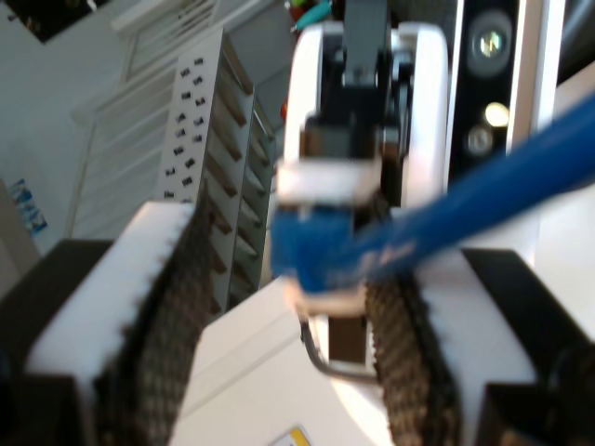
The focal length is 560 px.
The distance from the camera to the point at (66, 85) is 12 ft.
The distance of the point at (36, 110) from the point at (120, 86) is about 2 ft.
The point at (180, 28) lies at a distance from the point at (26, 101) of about 4 ft.
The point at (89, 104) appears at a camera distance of 12 ft.
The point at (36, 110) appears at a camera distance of 12 ft.
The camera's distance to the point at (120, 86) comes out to 12 ft.
